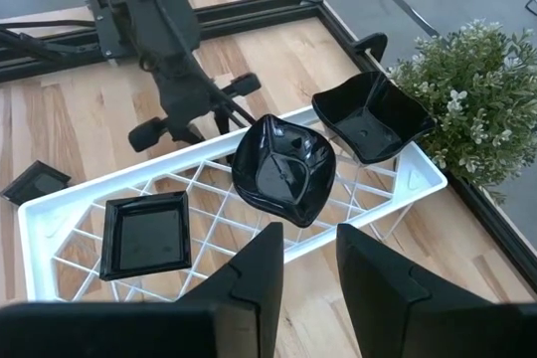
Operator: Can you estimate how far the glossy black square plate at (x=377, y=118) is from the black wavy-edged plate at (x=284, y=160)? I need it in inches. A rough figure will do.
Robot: about 4 inches
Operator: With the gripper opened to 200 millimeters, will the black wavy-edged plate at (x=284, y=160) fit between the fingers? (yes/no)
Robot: yes
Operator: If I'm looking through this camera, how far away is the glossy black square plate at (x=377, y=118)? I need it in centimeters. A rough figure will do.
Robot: about 31 centimeters
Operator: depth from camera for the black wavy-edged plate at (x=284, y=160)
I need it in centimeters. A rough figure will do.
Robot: about 26 centimeters
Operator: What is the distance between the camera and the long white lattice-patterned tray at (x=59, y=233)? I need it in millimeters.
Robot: about 258 millimeters
